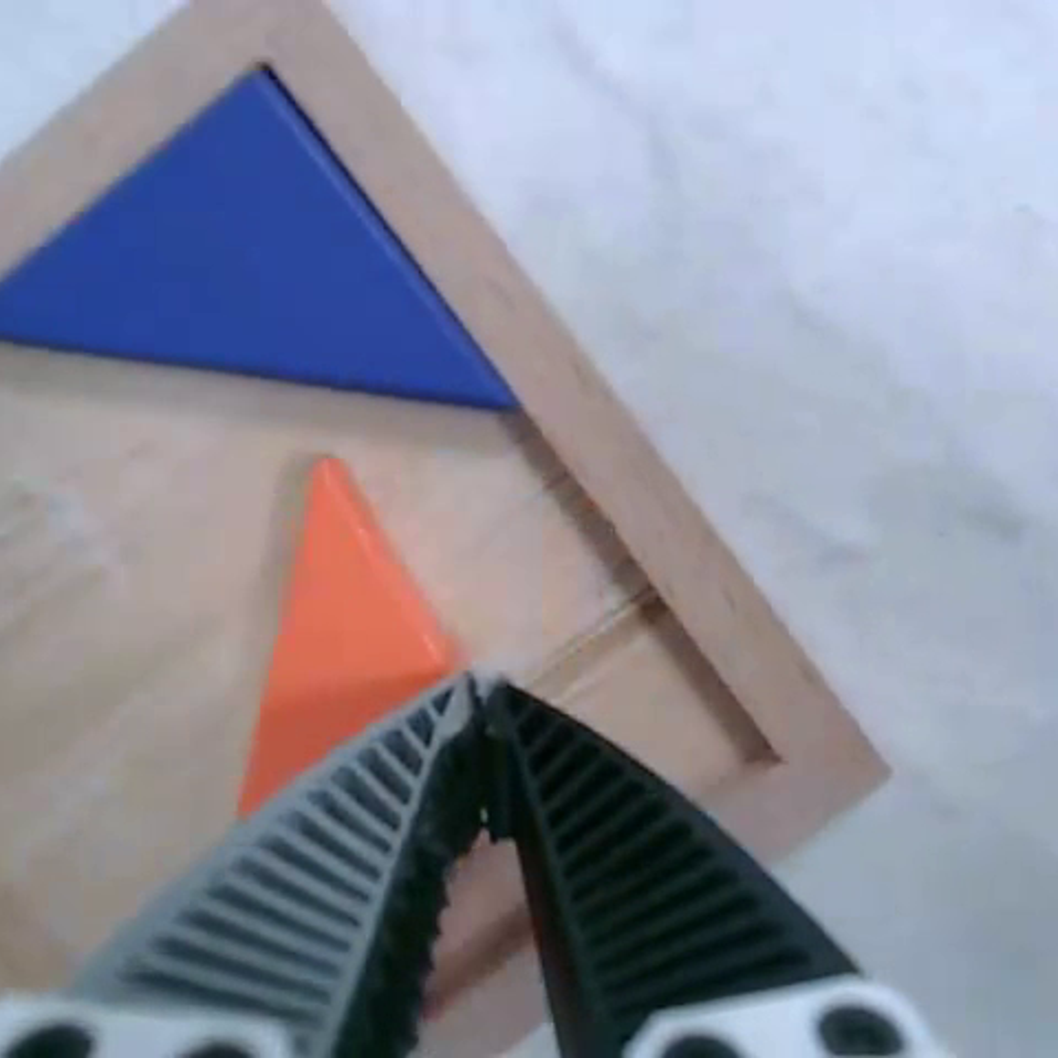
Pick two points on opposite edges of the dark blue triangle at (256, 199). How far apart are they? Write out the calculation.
Actual size ≈ 3.5 cm
Opposite edges: (232, 370), (274, 75)
Size in the image = √((274 - 232)² + (370 - 75)²) = 298 px
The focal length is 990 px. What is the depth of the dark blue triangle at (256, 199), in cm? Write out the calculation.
Distance from the camera = focal length · actual size / size in the image = 990 · 3.5 / 298 = 11.6 cm
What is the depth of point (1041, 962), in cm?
13.2
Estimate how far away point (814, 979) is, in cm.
8.1
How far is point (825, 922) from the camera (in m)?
0.132
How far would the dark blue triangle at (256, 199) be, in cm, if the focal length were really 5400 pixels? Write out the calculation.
Distance from the camera = focal length · actual size / size in the image = 5400 · 3.5 / 298 = 63.4 cm
